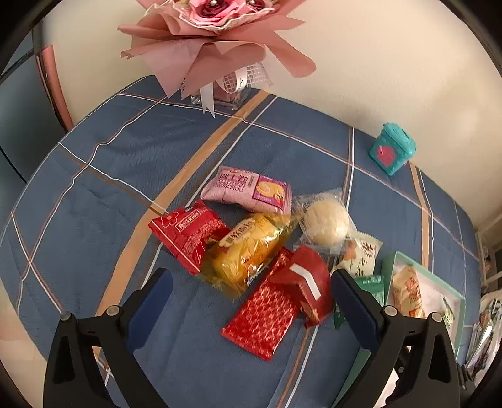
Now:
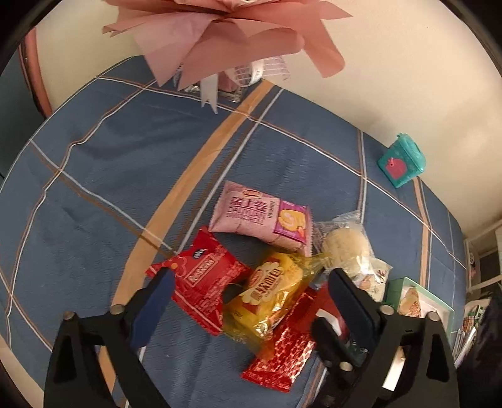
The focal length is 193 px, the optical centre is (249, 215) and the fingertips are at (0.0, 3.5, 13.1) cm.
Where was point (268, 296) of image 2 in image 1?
[239, 239]
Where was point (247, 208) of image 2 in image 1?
[231, 180]
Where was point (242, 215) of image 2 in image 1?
[226, 185]
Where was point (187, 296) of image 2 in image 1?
[175, 241]
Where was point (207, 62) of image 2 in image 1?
[201, 76]
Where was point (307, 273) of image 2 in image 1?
[280, 229]
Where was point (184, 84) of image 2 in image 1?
[186, 95]
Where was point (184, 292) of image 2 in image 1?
[174, 237]
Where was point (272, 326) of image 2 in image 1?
[246, 274]
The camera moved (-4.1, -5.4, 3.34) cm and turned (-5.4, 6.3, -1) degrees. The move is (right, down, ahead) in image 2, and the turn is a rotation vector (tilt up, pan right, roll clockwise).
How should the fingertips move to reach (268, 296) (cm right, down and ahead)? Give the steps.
Same point in image 1: (239, 239)
Lens distortion: small
With the camera's turn undone = (239, 239) rotated by (5.4, -6.3, 1) degrees = (217, 220)
Disparity in y = 220 - 296 = -76 px
Pixels from centre = 220 - 215 = 5 px
Depth = (focal length * move down - pixels from centre * move ahead) / disparity = (193 * (-5.4) - 5 * 3.34) / (-76) = (-1042.2 - 16.7) / (-76) = -1058.9 / (-76) = 13.9 cm
Right of the camera: about 1.4 cm
Down from the camera: about 6.2 cm
From the fingertips = (right, down, depth) - fingertips = (1.4, 6.2, 13.9) - (0.0, 3.5, 13.1) = (1.4, 2.7, 0.8) cm
Between the fingers? no
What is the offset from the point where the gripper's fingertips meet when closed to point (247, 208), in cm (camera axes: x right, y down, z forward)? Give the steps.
Same point in image 1: (231, 180)
Lens distortion: small
With the camera's turn undone = (231, 180) rotated by (5.4, -6.3, 1) degrees = (209, 160)
Disparity in y = 160 - 208 = -48 px
Pixels from centre = 160 - 215 = -55 px
Depth = (focal length * move down - pixels from centre * move ahead) / disparity = (193 * (-5.4) - (-55) * 3.34) / (-48) = (-1042.2 - (-183.7)) / (-48) = -858.5 / (-48) = 17.9 cm
Right of the camera = (x - centre x) * depth / focal length = (247 - 249) * 17.9 / 193 = -0.2 cm
Down from the camera = (y - centre y) * depth / focal length = (208 - 215) * 17.9 / 193 = -0.6 cm
From the fingertips = (right, down, depth) - fingertips = (-0.2, -0.6, 17.9) - (0.0, 3.5, 13.1) = (-0.2, -4.1, 4.8) cm
Between the fingers? no
